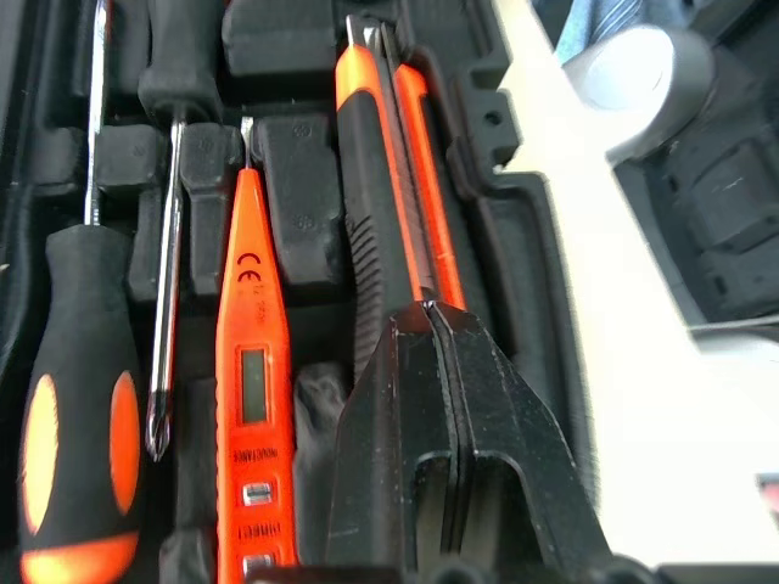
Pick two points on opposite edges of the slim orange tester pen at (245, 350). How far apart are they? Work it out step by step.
True size ≈ 1.6 cm
Edge pixels: (216, 351), (288, 350)
Size in the image = sqrt((288 - 216)^2 + (351 - 350)^2) = 72 px
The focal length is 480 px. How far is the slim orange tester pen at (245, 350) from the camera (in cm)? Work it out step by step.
Distance from the camera = focal length * true size / size in the image = 480 * 1.6 / 72 = 10.7 cm
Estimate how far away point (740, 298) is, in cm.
28.0
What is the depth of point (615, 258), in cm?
15.5
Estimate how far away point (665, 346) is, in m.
0.146
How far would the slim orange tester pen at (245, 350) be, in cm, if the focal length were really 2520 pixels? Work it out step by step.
Distance from the camera = focal length * true size / size in the image = 2520 * 1.6 / 72 = 56.0 cm
